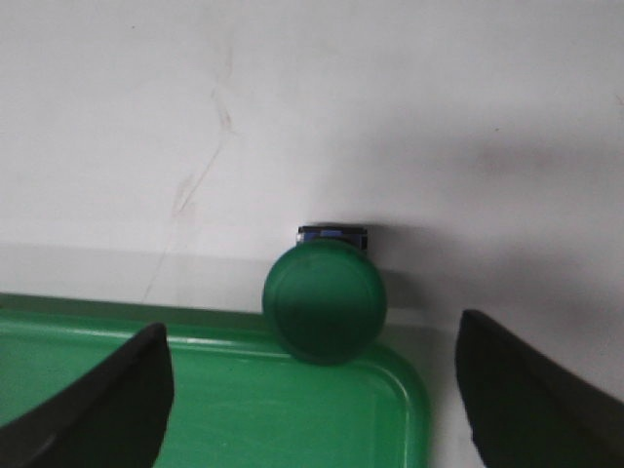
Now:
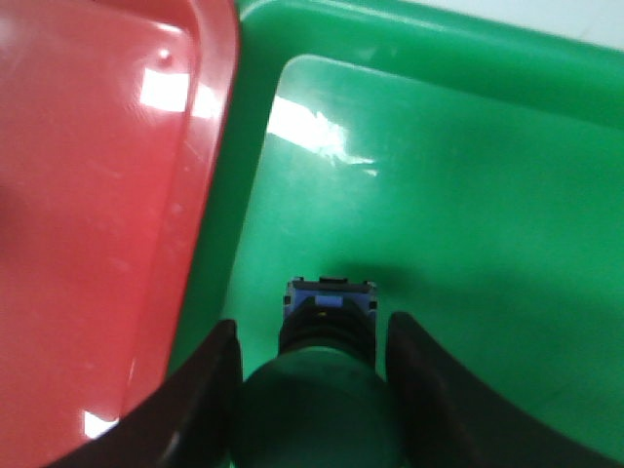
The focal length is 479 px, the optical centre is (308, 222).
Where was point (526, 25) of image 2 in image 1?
[112, 283]
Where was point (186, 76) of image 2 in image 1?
out of view
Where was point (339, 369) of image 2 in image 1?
moved
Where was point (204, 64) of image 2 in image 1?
out of view
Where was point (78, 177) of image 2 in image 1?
out of view
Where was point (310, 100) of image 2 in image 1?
out of view
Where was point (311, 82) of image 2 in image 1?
out of view
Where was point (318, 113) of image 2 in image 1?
out of view
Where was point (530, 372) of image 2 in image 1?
out of view
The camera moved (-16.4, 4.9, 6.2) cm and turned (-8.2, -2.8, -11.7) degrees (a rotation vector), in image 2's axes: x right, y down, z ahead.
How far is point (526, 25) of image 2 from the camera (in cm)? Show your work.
Same point in image 1: (112, 283)
Lens distortion: small
Corrected for the turn = (112, 283) rotated by (8.2, 2.8, 11.7) degrees = (138, 176)
Parallax in x = 138 - 526 = -388 px
Pixels from centre = 138 - 308 = -170 px
Depth = (focal length * move right - pixels from centre * move ahead) / parallax = (479 * (-16.4) - (-170) * 6.2) / (-388) = (-7855.6 - (-1054)) / (-388) = -6801.6 / (-388) = 17.5 cm
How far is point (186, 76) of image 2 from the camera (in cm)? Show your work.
Same point in image 1: out of view, so can't triangulate
Estimated depth: about 19.4 cm
